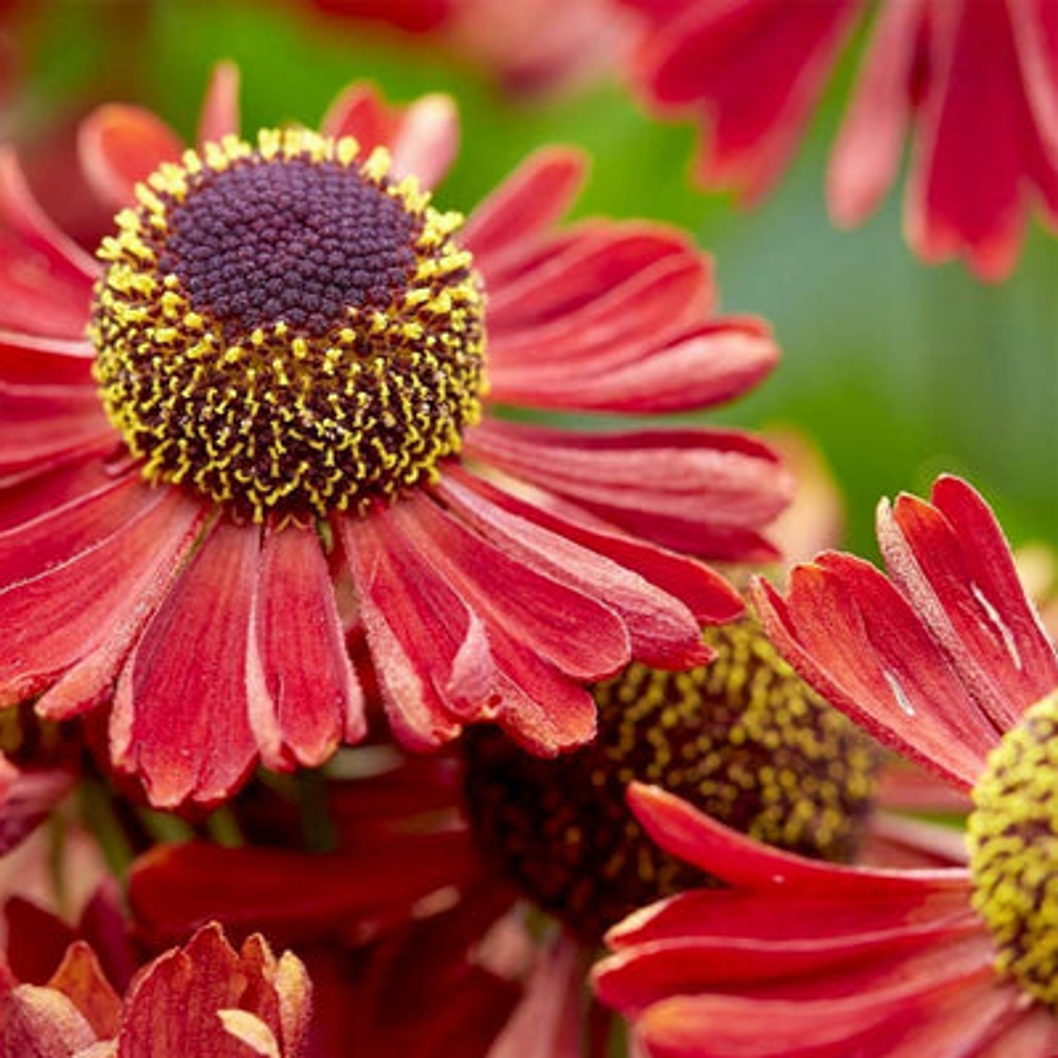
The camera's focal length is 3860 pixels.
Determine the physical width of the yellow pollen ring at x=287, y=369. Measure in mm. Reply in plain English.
For the yellow pollen ring at x=287, y=369, the width is 20 millimetres.
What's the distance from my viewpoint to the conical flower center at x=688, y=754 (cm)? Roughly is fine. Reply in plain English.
From where the picture was taken, the conical flower center at x=688, y=754 is about 20 centimetres away.
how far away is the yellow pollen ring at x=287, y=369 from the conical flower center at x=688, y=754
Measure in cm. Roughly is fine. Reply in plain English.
The direct distance between the conical flower center at x=688, y=754 and the yellow pollen ring at x=287, y=369 works out to 3 centimetres.
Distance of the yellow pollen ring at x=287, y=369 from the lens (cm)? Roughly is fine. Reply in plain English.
From where the picture was taken, the yellow pollen ring at x=287, y=369 is about 19 centimetres away.
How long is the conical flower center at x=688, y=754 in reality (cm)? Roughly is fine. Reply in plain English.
Tip to tip, the conical flower center at x=688, y=754 measures about 2 centimetres.
